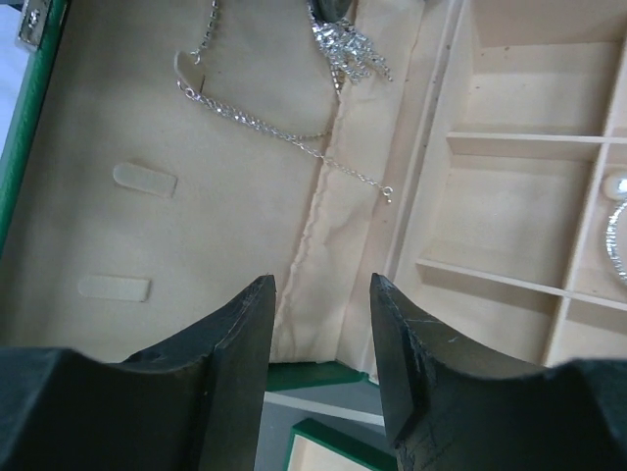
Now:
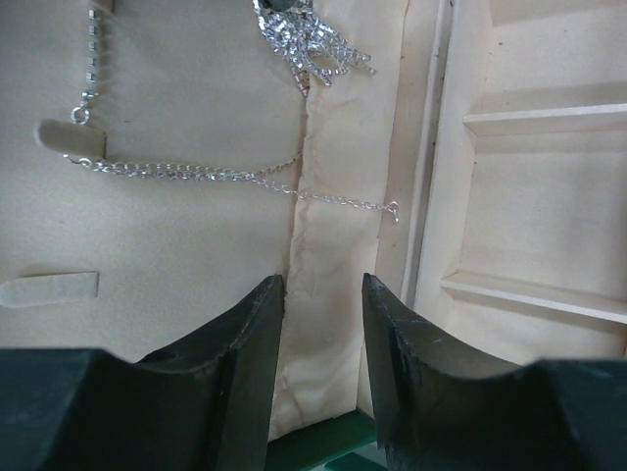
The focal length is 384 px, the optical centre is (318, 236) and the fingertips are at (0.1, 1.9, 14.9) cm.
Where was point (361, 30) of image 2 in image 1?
[385, 50]
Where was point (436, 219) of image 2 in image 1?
[419, 207]
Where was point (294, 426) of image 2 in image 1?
[287, 357]
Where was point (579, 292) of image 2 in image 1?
[521, 280]
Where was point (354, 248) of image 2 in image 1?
[355, 215]
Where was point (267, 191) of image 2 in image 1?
[302, 152]
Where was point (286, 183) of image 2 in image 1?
[317, 149]
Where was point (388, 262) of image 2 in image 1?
[378, 234]
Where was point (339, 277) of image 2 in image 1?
[341, 235]
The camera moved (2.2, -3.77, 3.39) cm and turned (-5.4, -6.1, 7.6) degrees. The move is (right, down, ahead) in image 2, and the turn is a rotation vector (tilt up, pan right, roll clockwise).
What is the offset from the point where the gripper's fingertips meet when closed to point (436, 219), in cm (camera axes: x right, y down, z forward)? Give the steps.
Same point in image 1: (419, 207)
Lens distortion: small
Without the rotation = (419, 207) rotated by (5.4, 6.1, -7.6) degrees = (458, 152)
Shift in y = 152 - 219 = -67 px
Pixels from centre = 152 - 236 = -84 px
Depth = (focal length * move down - pixels from centre * move ahead) / shift = (384 * (-3.77) - (-84) * 3.39) / (-67) = (-1447.68 - (-284.76)) / (-67) = -1162.92 / (-67) = 17.4 cm
Right of the camera = (x - centre x) * depth / focal length = (436 - 318) * 17.4 / 384 = 5.3 cm
Down from the camera = (y - centre y) * depth / focal length = (219 - 236) * 17.4 / 384 = -0.8 cm
From the fingertips = (right, down, depth) - fingertips = (5.3, -0.8, 17.4) - (0.1, 1.9, 14.9) = (5.2, -2.7, 2.5) cm
Would the fingertips close on that exact spot? no
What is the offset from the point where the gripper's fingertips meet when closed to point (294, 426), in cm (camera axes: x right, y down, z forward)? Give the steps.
Same point in image 1: (287, 357)
Lens distortion: small
Without the rotation = (287, 357) rotated by (5.4, 6.1, -7.6) degrees = (342, 319)
Shift in y = 319 - 426 = -107 px
Pixels from centre = 319 - 236 = 83 px
Depth = (focal length * move down - pixels from centre * move ahead) / shift = (384 * (-3.77) - 83 * 3.39) / (-107) = (-1447.68 - 281.37) / (-107) = -1729.05 / (-107) = 16.2 cm
Right of the camera = (x - centre x) * depth / focal length = (294 - 318) * 16.2 / 384 = -1.0 cm
Down from the camera = (y - centre y) * depth / focal length = (426 - 236) * 16.2 / 384 = 8.0 cm
From the fingertips = (right, down, depth) - fingertips = (-1.0, 8.0, 16.2) - (0.1, 1.9, 14.9) = (-1.1, 6.1, 1.3) cm
Would the fingertips close on that exact spot? no
